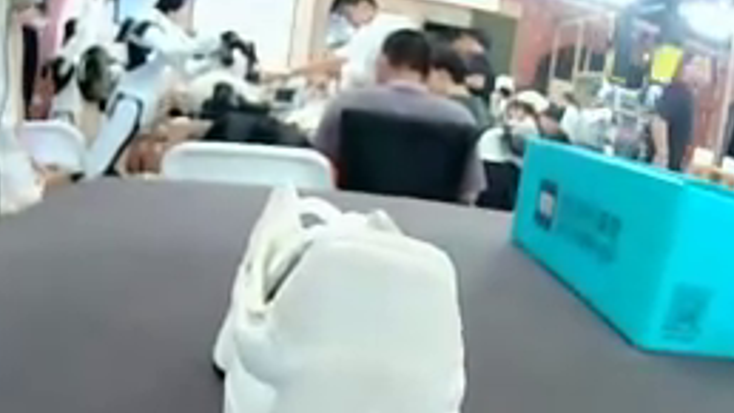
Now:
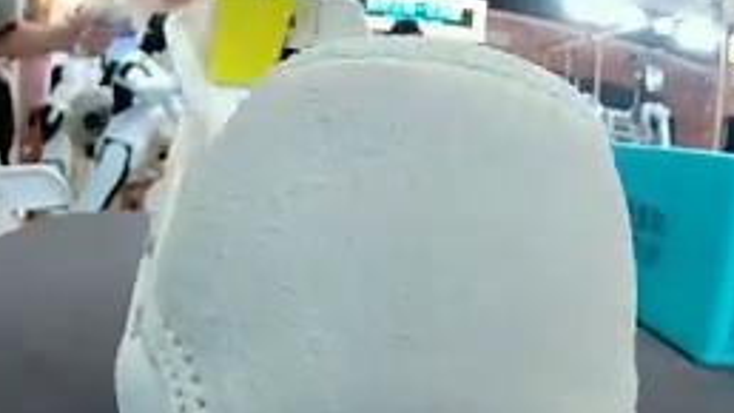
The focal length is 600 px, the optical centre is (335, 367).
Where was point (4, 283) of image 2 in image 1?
[56, 249]
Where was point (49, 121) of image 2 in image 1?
[61, 73]
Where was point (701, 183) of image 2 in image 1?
[652, 197]
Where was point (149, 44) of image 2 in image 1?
[164, 3]
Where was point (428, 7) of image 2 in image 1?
out of view
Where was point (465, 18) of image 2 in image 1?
out of view
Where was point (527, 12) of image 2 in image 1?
out of view
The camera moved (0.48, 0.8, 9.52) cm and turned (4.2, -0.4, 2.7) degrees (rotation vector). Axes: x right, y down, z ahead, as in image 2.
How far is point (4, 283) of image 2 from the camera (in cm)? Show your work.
Same point in image 1: (56, 249)
Lens distortion: too large to triangulate
Estimated depth ≈ 44.1 cm
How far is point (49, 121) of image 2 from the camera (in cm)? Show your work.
Same point in image 1: (61, 73)
Lens distortion: too large to triangulate
Estimated depth ≈ 368.1 cm
